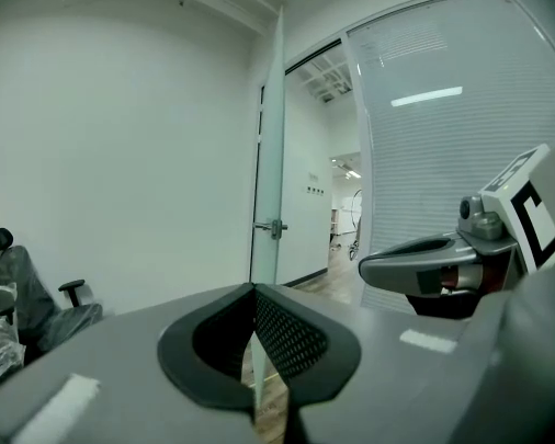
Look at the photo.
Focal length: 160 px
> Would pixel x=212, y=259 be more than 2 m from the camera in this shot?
no
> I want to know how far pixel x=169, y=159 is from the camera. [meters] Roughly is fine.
0.94 m
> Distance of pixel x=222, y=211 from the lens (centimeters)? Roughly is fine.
128 cm
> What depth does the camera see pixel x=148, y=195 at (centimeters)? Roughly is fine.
88 cm
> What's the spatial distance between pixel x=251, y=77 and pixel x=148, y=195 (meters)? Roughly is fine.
1.49 m
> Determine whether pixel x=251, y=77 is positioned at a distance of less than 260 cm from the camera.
yes
